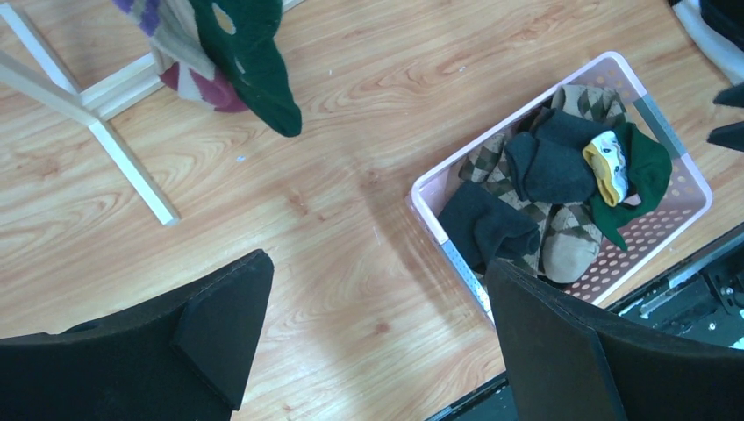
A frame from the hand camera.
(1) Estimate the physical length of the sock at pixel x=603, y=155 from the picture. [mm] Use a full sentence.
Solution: Judging from the image, the sock at pixel x=603, y=155 is about 69 mm long.
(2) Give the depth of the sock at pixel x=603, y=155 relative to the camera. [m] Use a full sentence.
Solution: The z-distance from the camera to the sock at pixel x=603, y=155 is 0.376 m.
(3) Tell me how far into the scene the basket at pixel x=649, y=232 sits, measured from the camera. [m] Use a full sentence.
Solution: The z-distance from the camera to the basket at pixel x=649, y=232 is 0.432 m.
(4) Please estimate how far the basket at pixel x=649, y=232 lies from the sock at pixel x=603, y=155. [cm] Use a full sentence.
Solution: The vector from the basket at pixel x=649, y=232 to the sock at pixel x=603, y=155 has a length of 13.1 cm.
